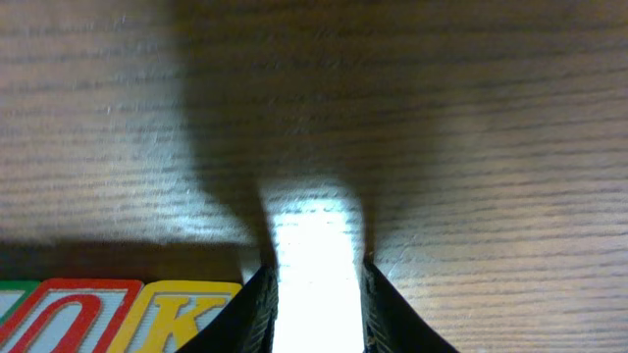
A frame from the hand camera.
- required lateral move for the block at <178, 305>: Left
